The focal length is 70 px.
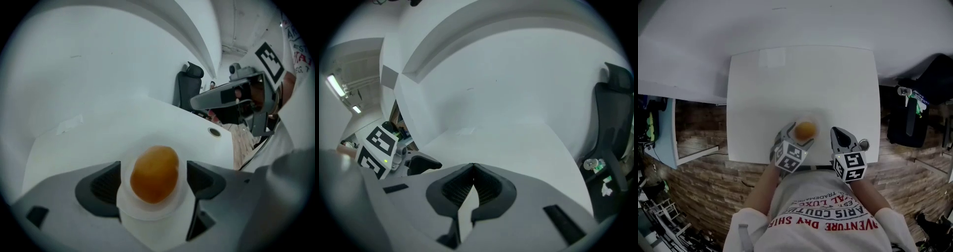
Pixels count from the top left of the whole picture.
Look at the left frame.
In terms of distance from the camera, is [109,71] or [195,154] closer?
[195,154]

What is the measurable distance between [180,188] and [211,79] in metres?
3.50

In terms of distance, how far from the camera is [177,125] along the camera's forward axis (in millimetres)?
288

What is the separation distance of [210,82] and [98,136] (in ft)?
11.59

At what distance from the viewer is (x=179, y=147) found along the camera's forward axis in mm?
203

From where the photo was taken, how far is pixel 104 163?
140 millimetres

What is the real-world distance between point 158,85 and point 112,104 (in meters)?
0.40

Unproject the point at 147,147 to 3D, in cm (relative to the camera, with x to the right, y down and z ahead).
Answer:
(-2.7, 5.7, 19.2)

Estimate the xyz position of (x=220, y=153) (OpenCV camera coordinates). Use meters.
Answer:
(0.205, 0.091, 0.187)

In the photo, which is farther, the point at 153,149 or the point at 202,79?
the point at 202,79

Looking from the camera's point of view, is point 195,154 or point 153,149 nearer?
point 153,149

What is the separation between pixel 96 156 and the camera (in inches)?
5.74

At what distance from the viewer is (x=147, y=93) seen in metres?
0.55

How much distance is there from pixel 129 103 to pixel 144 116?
0.555 feet

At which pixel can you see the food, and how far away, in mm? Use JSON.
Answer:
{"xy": [153, 174], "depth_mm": 75}

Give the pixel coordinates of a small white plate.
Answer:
[147,211]

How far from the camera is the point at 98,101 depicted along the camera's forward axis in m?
0.32

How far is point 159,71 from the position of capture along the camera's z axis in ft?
1.71

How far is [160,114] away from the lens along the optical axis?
0.35 m
